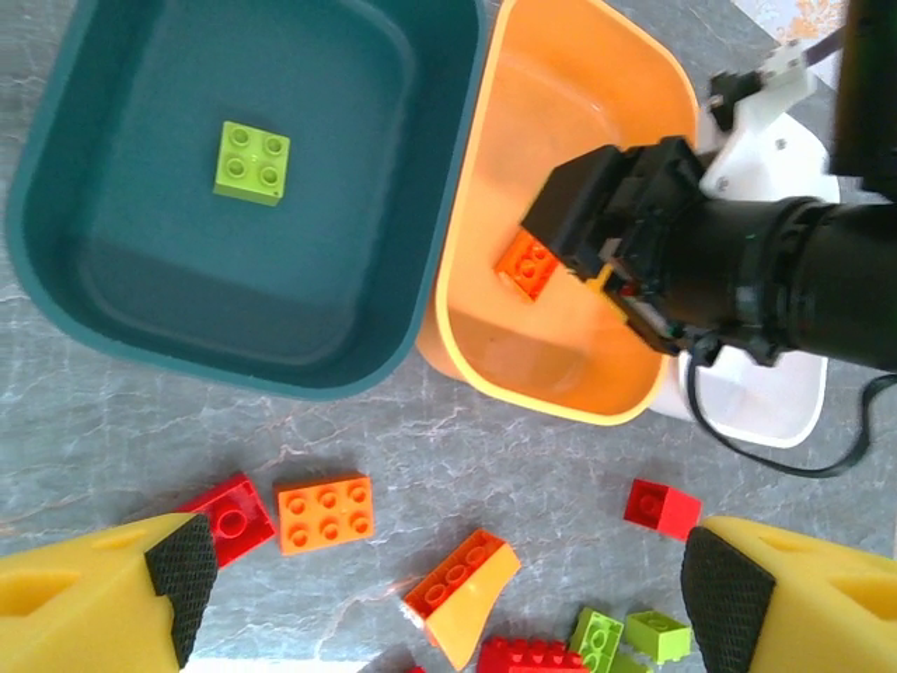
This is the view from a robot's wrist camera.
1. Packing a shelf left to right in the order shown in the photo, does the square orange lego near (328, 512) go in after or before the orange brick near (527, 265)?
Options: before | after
before
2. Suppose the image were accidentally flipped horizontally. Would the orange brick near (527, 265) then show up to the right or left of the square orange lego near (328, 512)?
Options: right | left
left
